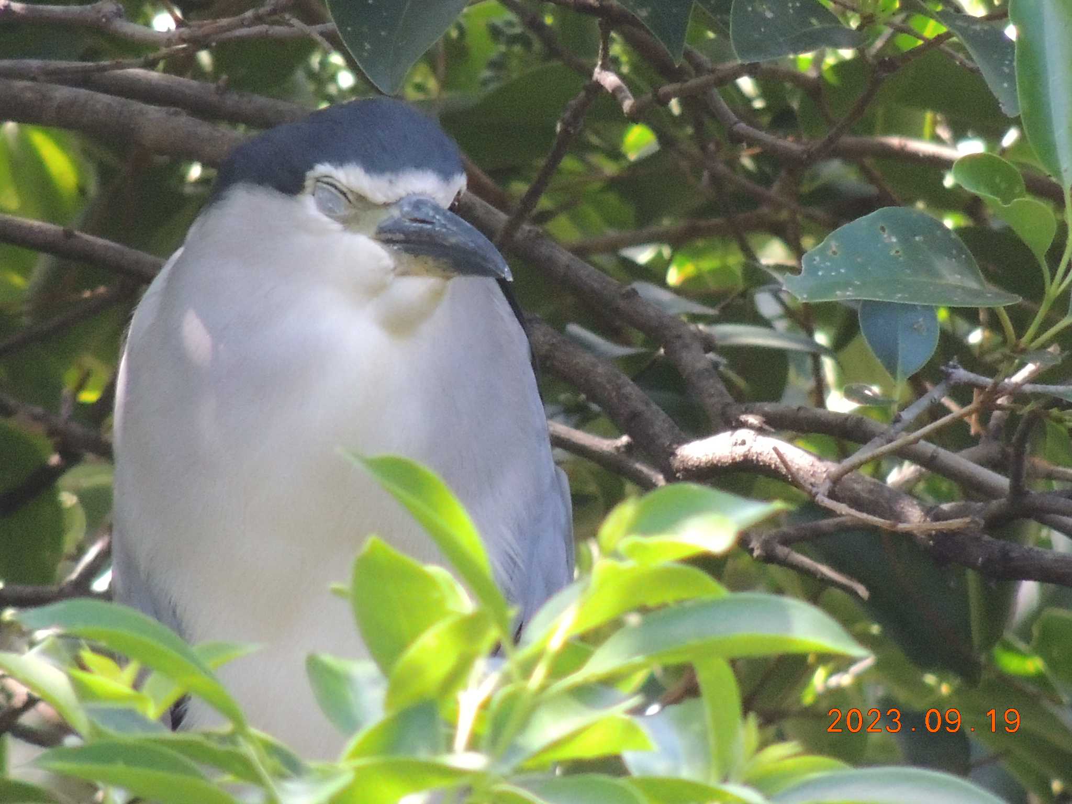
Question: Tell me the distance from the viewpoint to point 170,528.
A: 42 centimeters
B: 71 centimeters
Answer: B: 71 centimeters

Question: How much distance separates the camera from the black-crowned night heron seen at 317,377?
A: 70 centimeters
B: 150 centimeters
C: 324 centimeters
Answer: A: 70 centimeters

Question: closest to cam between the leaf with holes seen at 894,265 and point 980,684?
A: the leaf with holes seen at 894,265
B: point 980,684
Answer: A: the leaf with holes seen at 894,265

